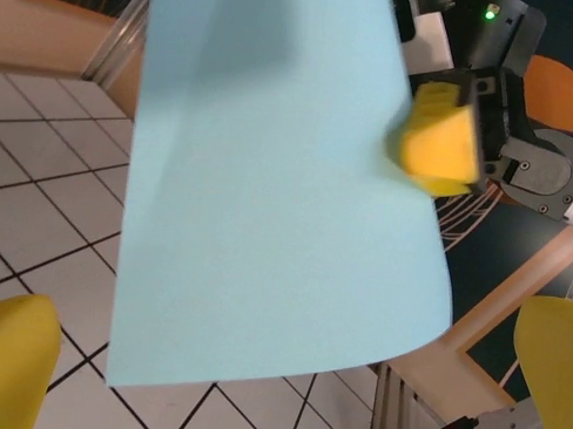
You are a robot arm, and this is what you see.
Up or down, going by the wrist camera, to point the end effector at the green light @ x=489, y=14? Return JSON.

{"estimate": "up"}

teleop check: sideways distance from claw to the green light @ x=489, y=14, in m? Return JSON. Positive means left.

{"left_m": -0.132}

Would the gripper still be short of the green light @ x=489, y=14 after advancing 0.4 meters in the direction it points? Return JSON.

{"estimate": false}

